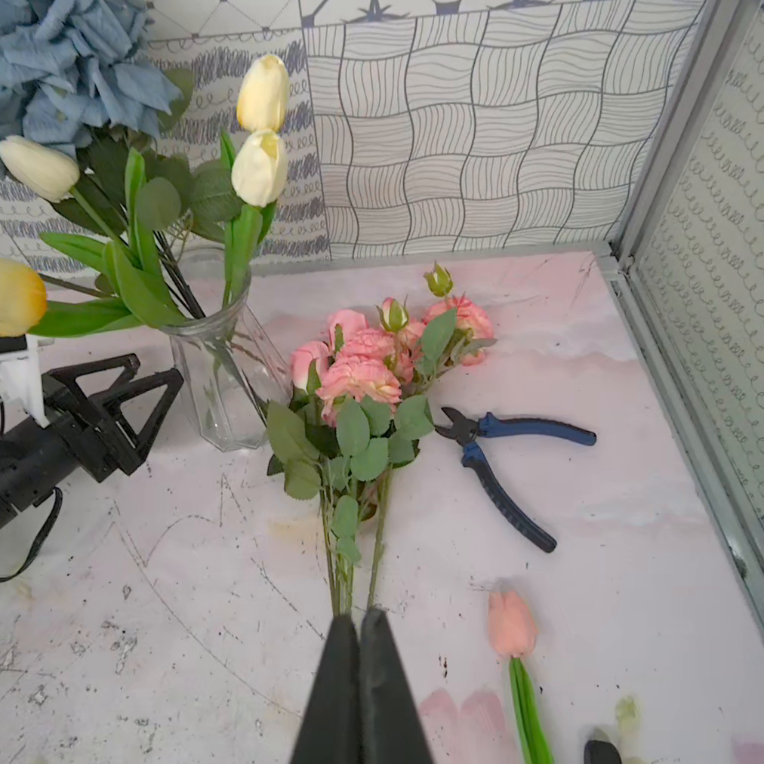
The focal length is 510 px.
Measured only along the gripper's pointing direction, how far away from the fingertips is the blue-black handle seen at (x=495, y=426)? 35.3 cm
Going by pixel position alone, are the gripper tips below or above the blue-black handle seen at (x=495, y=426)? Below
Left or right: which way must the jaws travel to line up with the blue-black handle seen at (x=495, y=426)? Right
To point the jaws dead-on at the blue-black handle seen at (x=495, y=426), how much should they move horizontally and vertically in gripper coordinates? Right by 13.9 cm, down by 19.3 cm
